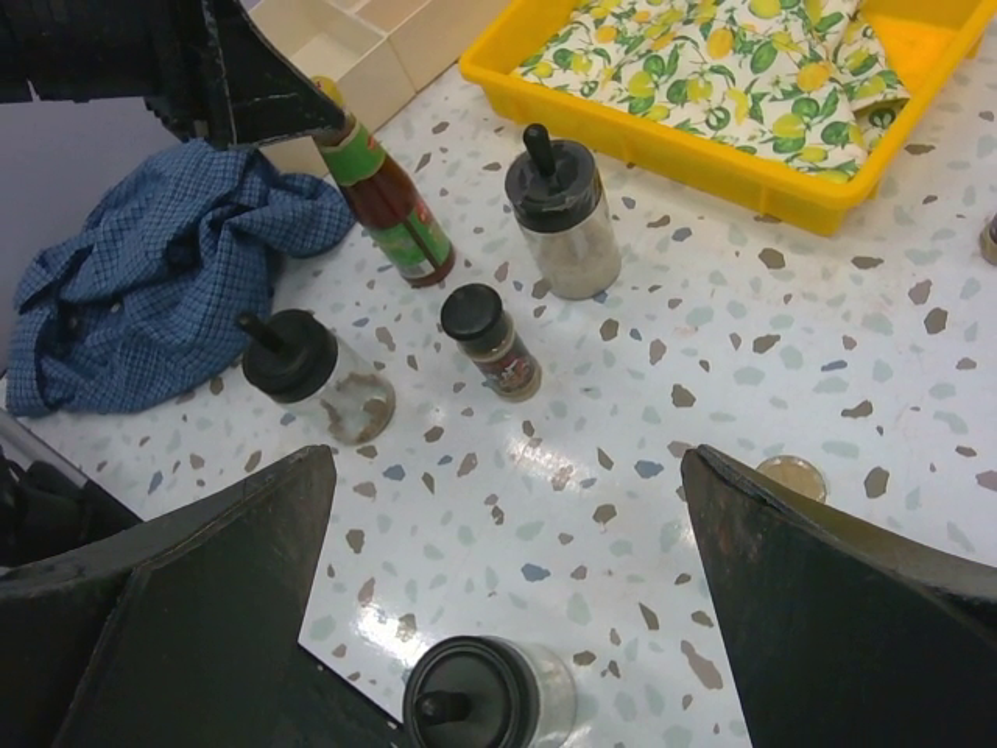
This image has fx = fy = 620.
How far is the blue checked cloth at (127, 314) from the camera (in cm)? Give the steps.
Real size ~ 35.4 cm
Edges: (17, 414), (281, 176)
Apparent size = sqrt((281 - 17)**2 + (414 - 176)**2) = 355 px
Depth = focal length * real size / apparent size = 620 * 35.4 / 355 = 61.8 cm
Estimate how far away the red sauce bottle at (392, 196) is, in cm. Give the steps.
Real size ~ 4.8 cm
Edges: (360, 220), (412, 183)
Apparent size = sqrt((412 - 360)**2 + (220 - 183)**2) = 64 px
Depth = focal length * real size / apparent size = 620 * 4.8 / 64 = 46.5 cm
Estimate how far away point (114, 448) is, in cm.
57.3
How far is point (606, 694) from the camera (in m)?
0.36
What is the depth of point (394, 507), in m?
0.46
